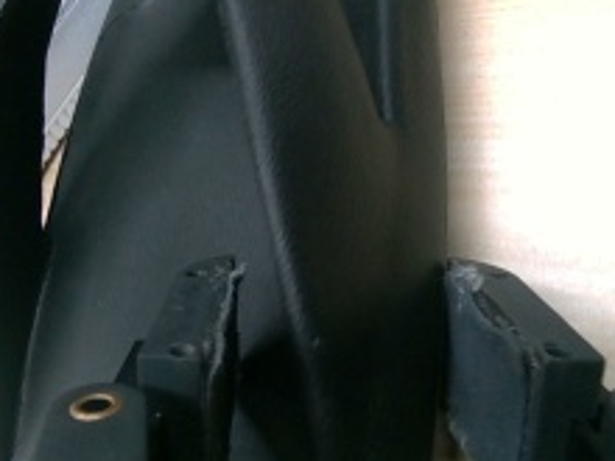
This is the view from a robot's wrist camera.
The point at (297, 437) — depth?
It's roughly 86 millimeters from the lens.

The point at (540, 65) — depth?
It's roughly 135 millimeters from the lens.

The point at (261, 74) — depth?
It's roughly 84 millimeters from the lens.

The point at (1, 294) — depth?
It's roughly 167 millimeters from the lens.

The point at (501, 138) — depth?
It's roughly 131 millimeters from the lens.

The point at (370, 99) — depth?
It's roughly 99 millimeters from the lens.

